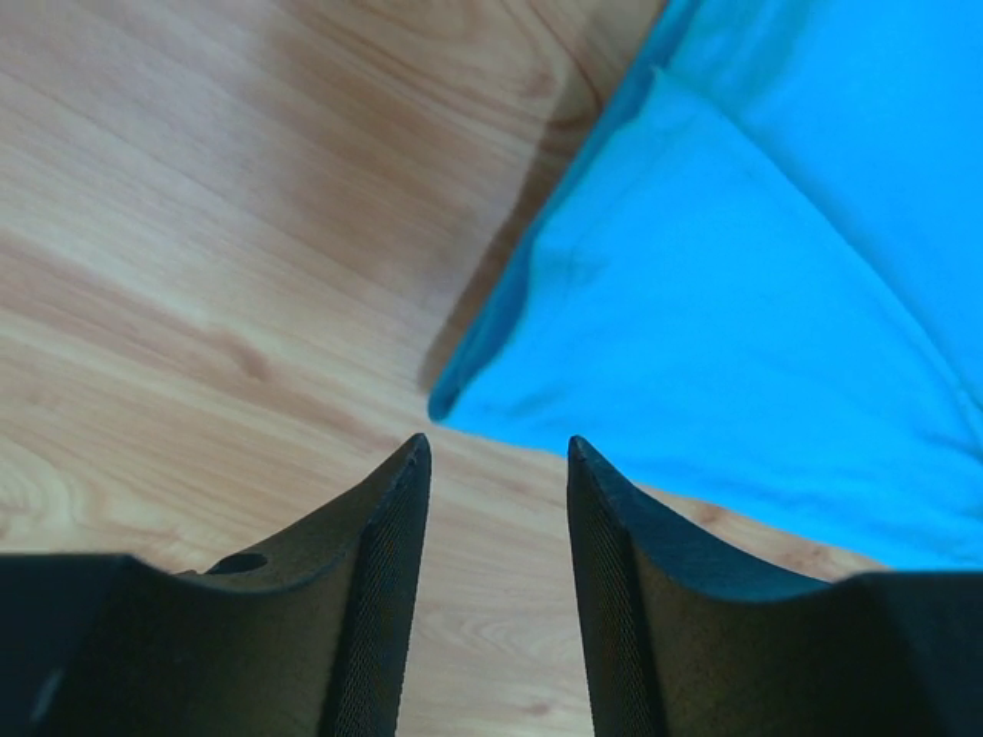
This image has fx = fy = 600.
Camera view: the turquoise cloth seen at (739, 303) left or right of the gripper? Answer in a sentence. -> In the photo, the turquoise cloth is found to the right of the gripper.
Still short of the turquoise cloth after the jaws advance 3 centimeters straight ahead? Write 1 for yes and 0 for no. -> 1
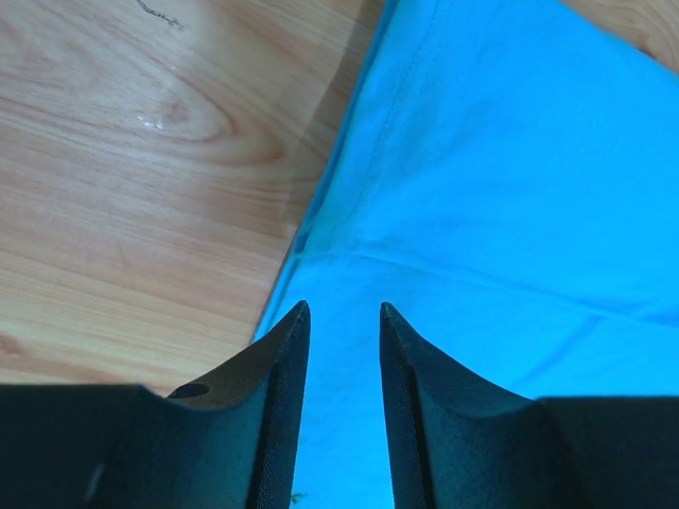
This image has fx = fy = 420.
Camera view: the turquoise cloth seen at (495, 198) left or right of the gripper? Answer in a sentence. -> In the photo, the turquoise cloth is found to the right of the gripper.
Still short of the turquoise cloth after the jaws advance 9 centimeters straight ahead? Write 1 for yes and 0 for no. -> 0
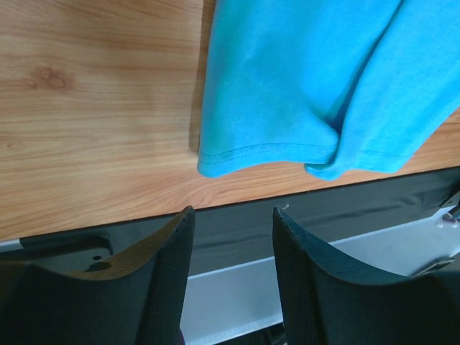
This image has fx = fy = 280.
Camera view: the turquoise cloth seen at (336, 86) left or right of the gripper? Answer in a sentence. -> In the photo, the turquoise cloth is found to the right of the gripper.
Still short of the turquoise cloth after the jaws advance 3.6 centimeters straight ahead? Write 1 for yes and 0 for no. -> 1
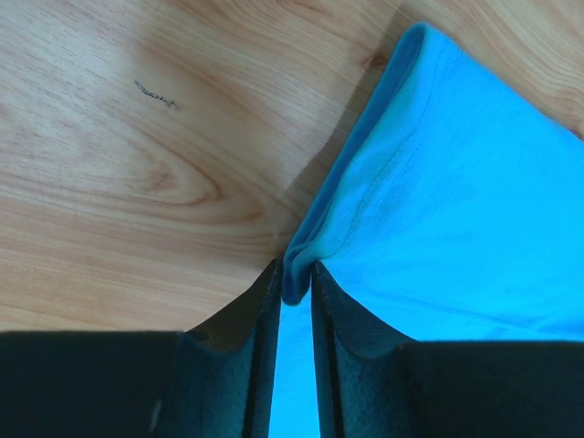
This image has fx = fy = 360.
Camera view: the turquoise cloth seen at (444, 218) left or right of the gripper? Answer in a sentence. -> In the photo, the turquoise cloth is found to the right of the gripper.
Still short of the turquoise cloth after the jaws advance 1 centimeter straight ahead? Write 1 for yes and 0 for no. -> 1
